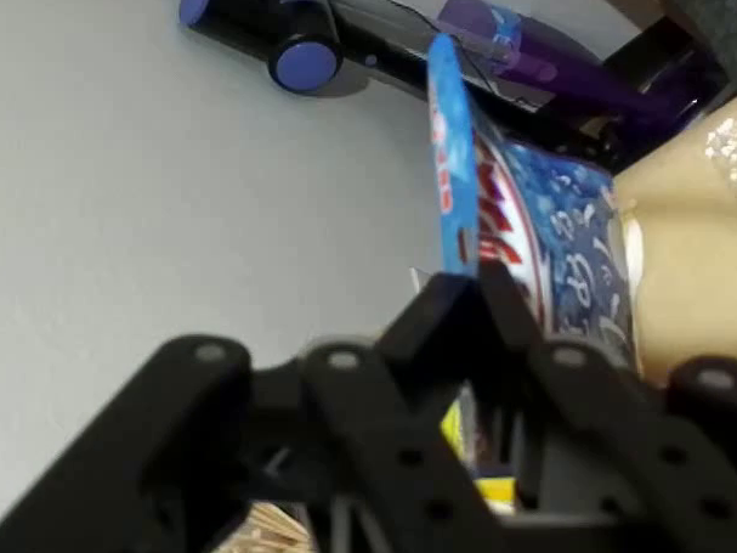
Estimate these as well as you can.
(1) Along the viewing direction, how far away is the point at 570,58?
Solution: 1539 mm
(2) If you measured straight from the point at 360,216 to the point at 570,58 with a ruler, what would you get?
Solution: 583 mm
(3) Which sits in front relative to the camera, the point at 131,421 or the point at 30,243?
Solution: The point at 131,421
(4) Tell me which of the point at 736,518 and the point at 732,306 sits nearer to the lens.
Solution: The point at 736,518
